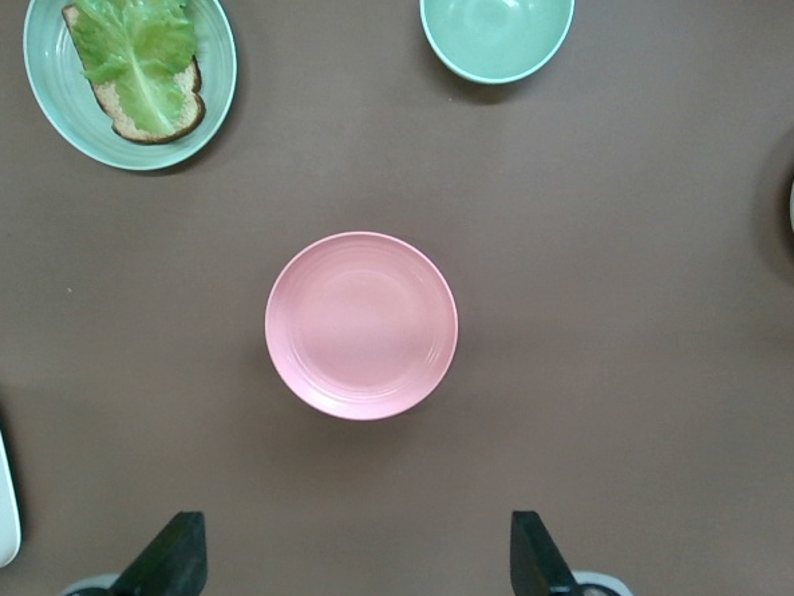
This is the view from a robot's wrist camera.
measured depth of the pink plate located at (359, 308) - 550 mm
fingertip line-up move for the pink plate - left: 25 mm, then up: 48 mm
